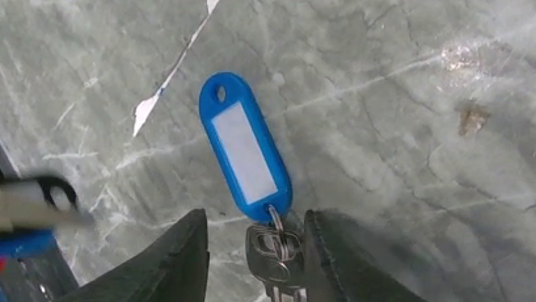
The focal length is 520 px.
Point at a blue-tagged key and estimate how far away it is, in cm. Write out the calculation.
Pixel: (254, 172)
Edge pixels: (214, 75), (269, 205)
Apparent size = sqrt((269 - 214)**2 + (205 - 75)**2) = 141 px
Physical size ~ 4.4 cm
Depth = focal length * physical size / apparent size = 520 * 4.4 / 141 = 16.2 cm
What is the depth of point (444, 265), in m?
0.129
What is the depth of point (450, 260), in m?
0.127
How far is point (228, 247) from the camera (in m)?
0.180
